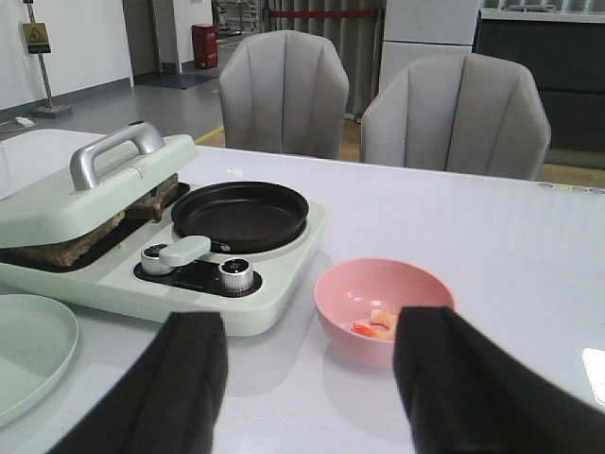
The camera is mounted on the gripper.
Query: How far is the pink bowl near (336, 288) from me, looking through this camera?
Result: 47.5 cm
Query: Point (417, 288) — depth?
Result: 48.1 cm
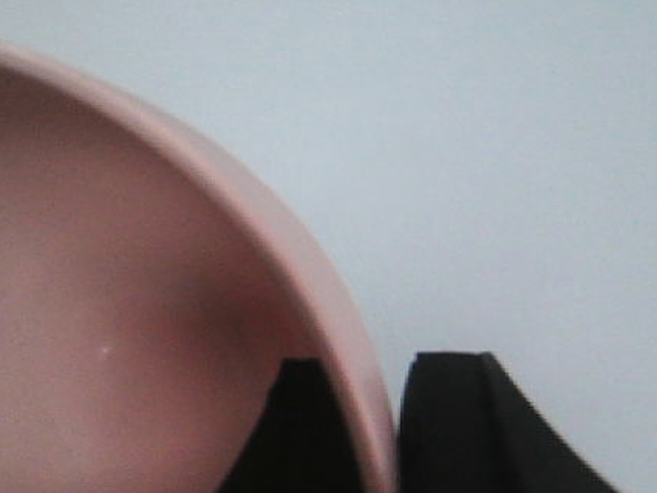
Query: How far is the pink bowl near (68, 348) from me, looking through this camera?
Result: 15.7 cm
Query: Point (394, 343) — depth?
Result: 36.0 cm
